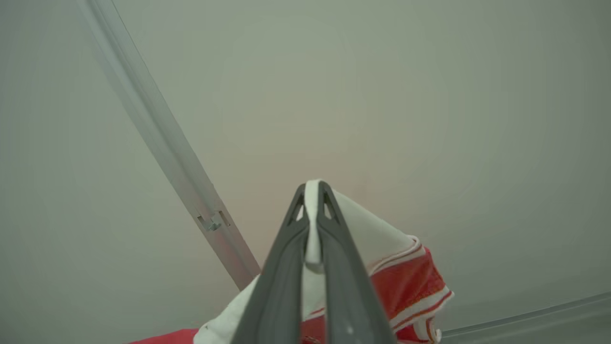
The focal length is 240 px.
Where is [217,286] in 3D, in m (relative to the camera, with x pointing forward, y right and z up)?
(0.510, -0.189, -0.253)

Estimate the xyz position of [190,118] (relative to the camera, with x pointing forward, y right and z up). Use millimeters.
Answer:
(395, -193, 88)

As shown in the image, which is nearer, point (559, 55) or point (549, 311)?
point (559, 55)

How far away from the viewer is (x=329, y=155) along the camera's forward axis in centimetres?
38.4

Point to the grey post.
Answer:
(157, 129)

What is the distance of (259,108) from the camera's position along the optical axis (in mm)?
374

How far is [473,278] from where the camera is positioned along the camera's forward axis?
0.419 m

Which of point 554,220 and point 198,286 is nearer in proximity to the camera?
point 554,220

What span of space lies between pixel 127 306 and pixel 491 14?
36.27 inches

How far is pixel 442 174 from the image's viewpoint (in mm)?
370

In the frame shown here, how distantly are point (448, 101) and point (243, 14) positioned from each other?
0.321 meters

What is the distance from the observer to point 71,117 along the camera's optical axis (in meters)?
0.420

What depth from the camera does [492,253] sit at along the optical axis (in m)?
0.400

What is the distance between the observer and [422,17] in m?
0.308

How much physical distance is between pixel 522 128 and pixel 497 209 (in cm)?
13.2

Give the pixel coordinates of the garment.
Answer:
(405,277)

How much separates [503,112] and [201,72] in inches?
17.98

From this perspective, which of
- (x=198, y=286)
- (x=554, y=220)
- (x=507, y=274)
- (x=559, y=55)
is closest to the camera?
(x=559, y=55)

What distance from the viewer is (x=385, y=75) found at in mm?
336
